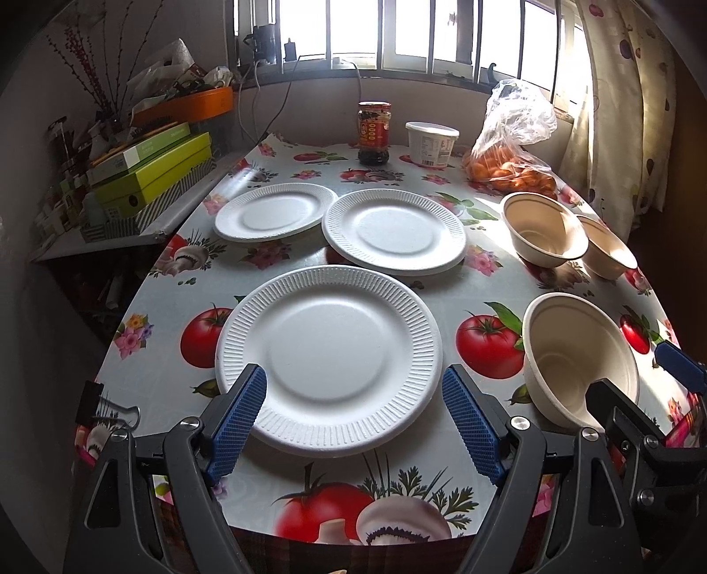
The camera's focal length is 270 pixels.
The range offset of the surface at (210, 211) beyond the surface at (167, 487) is 24.8cm.
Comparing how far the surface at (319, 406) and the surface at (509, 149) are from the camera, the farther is the surface at (509, 149).
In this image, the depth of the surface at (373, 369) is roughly 19.7cm.
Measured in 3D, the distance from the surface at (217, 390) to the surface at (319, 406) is 8.2cm.
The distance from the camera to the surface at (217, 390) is 18.3cm.
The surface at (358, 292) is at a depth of 24.9cm.
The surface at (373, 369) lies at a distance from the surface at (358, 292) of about 7.9cm.
